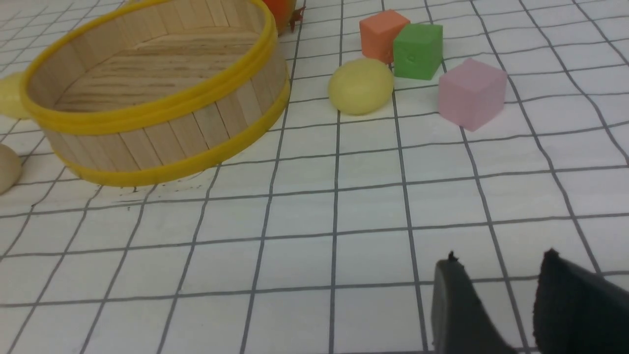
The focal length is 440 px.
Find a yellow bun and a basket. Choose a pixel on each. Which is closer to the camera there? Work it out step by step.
Yellow bun: at (361, 86), depth: about 36.2 cm
Basket: at (162, 137), depth: about 32.7 cm
Compare the depths: 32.7 < 36.2
Closer: basket
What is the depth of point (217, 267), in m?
0.29
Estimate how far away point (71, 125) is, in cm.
32.7
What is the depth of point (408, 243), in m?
0.28
